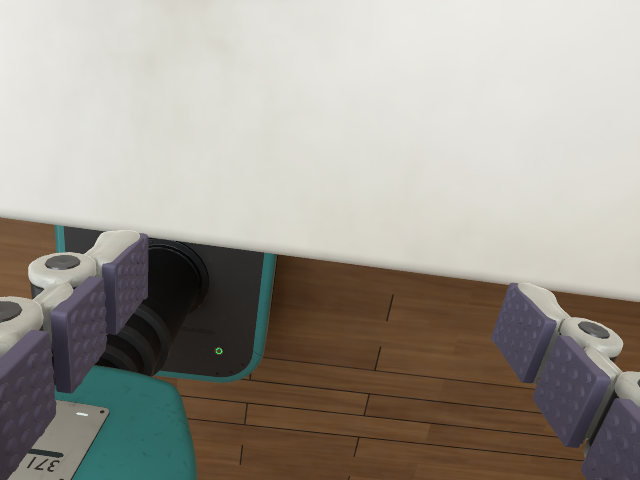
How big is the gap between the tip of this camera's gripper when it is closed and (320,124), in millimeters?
257

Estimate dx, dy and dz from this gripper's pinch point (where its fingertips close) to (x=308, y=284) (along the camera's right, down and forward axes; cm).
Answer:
(-3.5, 11.0, 113.0)

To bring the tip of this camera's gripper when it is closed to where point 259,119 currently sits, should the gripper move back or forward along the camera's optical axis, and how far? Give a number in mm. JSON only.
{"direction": "forward", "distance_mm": 228}

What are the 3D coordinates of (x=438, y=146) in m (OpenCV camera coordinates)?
(0.102, -0.080, 0.387)

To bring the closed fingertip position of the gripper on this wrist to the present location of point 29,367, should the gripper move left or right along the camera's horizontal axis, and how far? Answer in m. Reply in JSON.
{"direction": "left", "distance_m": 0.057}

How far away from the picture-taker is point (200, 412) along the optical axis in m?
1.45

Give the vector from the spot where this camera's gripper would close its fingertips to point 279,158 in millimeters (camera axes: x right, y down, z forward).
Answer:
(-38, -86, 241)

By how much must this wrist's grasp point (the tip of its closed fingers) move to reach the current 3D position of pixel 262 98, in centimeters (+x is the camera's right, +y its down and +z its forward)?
(-5.0, -13.2, 22.2)

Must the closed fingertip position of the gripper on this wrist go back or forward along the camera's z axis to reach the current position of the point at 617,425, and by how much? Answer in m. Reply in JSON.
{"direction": "back", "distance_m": 0.052}

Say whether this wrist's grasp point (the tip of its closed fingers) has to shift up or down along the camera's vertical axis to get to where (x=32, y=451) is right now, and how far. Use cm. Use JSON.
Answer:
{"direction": "down", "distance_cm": 19.0}

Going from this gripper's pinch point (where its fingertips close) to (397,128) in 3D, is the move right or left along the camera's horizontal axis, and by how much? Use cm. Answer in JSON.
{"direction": "right", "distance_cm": 6.3}

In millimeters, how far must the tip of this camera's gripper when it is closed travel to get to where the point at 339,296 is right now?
1157

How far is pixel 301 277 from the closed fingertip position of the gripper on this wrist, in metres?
1.13

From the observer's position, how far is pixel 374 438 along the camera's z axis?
1.50 meters

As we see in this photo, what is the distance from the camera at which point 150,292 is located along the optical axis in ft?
2.62

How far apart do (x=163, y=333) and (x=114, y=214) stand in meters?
0.41

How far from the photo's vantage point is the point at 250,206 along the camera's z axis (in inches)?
15.97

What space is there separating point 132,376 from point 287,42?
438 mm

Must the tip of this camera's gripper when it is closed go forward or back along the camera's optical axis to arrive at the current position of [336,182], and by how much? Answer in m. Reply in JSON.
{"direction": "forward", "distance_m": 0.249}

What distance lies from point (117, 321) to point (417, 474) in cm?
168.5
